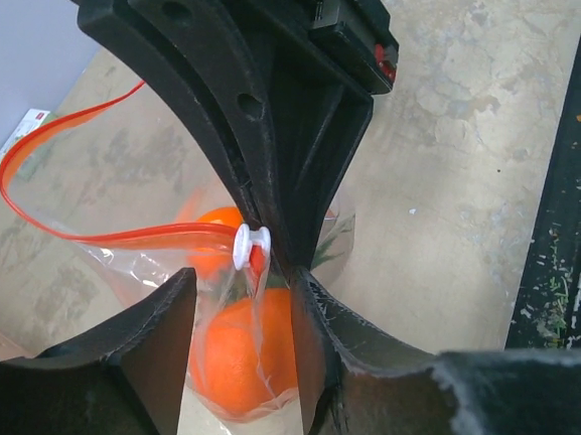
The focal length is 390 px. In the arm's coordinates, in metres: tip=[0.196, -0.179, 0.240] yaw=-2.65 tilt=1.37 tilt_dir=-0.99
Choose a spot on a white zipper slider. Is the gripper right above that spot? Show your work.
White zipper slider: pixel (246, 238)
Going straight down, the gripper lands at: (242, 276)
Offset right in the image: about 0.009 m
Offset up in the image: about 0.006 m
Image right, in the arm's axes = (cos(yaw), sin(yaw)) = (cos(-2.65), sin(-2.65)) = (-0.882, -0.472)
Image up, in the arm's axes = (-sin(yaw), cos(yaw)) = (0.472, -0.882)
Move = offset right * image right + offset up * image up = 0.009 * (-0.882, -0.472) + 0.006 * (0.472, -0.882) = (-0.005, -0.010) m
Target = tip + move = (0.196, -0.179) + (-0.005, -0.010) = (0.191, -0.189) m
Distance to move = sqrt((-0.005)^2 + (-0.010)^2) = 0.011 m
Lined up (within 0.02 m)? 0.011 < 0.02, so yes
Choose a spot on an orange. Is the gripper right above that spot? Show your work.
Orange: pixel (226, 378)
Going straight down, the gripper lands at: (242, 276)
Offset right in the image: about -0.017 m
Offset up in the image: about -0.033 m
Image right, in the arm's axes = (cos(yaw), sin(yaw)) = (cos(-2.65), sin(-2.65)) = (-0.882, -0.472)
Image up, in the arm's axes = (-sin(yaw), cos(yaw)) = (0.472, -0.882)
Move = offset right * image right + offset up * image up = -0.017 * (-0.882, -0.472) + (-0.033) * (0.472, -0.882) = (-0.001, 0.037) m
Target = tip + move = (0.196, -0.179) + (-0.001, 0.037) = (0.195, -0.142) m
Distance to move = sqrt((-0.001)^2 + 0.037^2) = 0.037 m
Lined up (within 0.02 m)? 0.037 >= 0.02, so no
